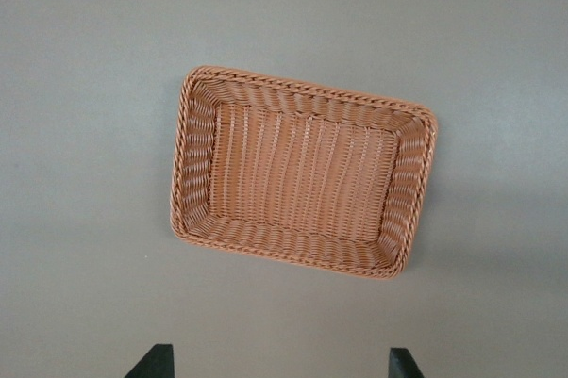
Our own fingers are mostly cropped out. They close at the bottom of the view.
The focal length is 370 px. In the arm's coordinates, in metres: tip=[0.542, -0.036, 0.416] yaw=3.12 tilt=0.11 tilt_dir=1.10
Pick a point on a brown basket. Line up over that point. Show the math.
Brown basket: pixel (298, 172)
Going straight down, the gripper lands at: (310, 219)
Gap right in the image ≈ -0.018 m
Gap up in the image ≈ 0.073 m
Image right, in the arm's axes = (cos(yaw), sin(yaw)) = (cos(3.12), sin(3.12)) = (-1.000, 0.022)
Image up, in the arm's axes = (-sin(yaw), cos(yaw)) = (-0.022, -1.000)
Move = gap right · image right + gap up · image up = -0.018 · (-1.000, 0.022) + 0.073 · (-0.022, -1.000) = (0.016, -0.073) m
Target = tip + move = (0.542, -0.036) + (0.016, -0.073) = (0.558, -0.109) m
Distance to move = √(0.016² + (-0.073)²) = 0.075 m
Lined up to begin with (within 0.02 m)? 0.075 ≥ 0.02, so no
